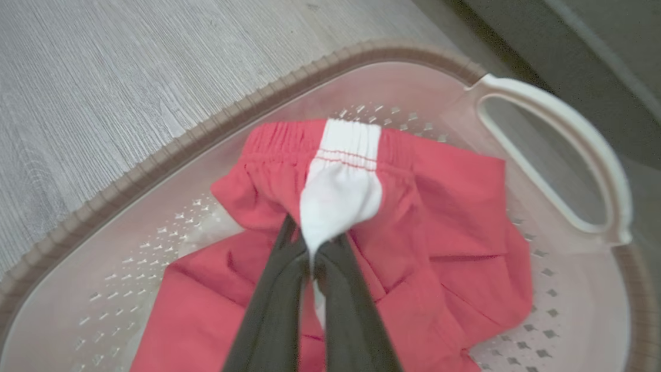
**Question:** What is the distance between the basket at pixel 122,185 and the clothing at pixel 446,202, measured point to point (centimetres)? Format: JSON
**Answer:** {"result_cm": 17.5}

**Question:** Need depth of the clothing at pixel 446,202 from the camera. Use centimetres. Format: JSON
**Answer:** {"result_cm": 18.2}

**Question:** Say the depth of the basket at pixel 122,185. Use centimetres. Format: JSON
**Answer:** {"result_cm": 12.3}

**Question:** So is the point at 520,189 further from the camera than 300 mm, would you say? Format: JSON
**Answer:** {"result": false}

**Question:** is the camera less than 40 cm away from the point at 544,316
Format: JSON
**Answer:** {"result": true}

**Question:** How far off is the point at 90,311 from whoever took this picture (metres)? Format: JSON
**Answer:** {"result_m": 0.146}

